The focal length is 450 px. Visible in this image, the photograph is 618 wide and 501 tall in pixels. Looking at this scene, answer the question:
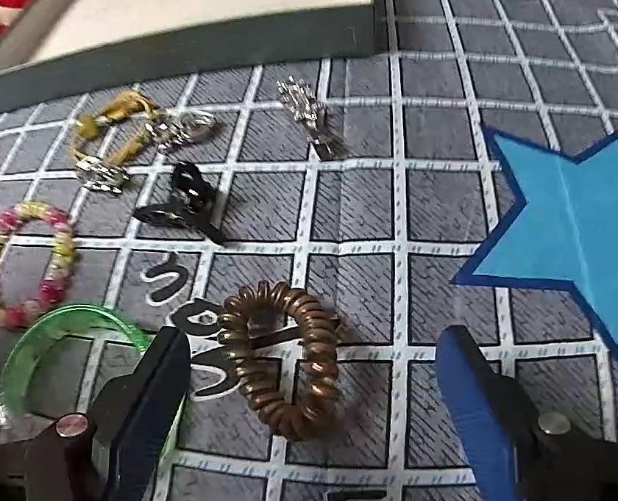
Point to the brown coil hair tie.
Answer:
[287,358]

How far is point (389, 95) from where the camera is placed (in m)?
0.22

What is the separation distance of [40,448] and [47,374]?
0.11 meters

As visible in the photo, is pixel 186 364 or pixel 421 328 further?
pixel 421 328

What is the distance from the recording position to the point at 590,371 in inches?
5.40

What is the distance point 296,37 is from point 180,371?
7.50 inches

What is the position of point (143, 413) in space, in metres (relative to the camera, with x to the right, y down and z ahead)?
(-0.034, 0.034, 0.084)

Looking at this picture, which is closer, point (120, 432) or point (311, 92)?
point (120, 432)

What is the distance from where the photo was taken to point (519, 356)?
14.5 centimetres

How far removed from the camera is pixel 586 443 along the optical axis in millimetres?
68

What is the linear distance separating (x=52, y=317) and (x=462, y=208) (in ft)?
0.58

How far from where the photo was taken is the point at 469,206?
0.18 metres

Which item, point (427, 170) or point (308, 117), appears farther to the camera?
point (308, 117)

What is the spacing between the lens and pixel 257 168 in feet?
0.67

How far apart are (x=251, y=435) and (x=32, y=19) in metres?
0.38

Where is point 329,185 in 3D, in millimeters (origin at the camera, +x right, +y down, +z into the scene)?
(9, -28, 194)

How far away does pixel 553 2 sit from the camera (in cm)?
25.7

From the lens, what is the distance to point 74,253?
0.19 m
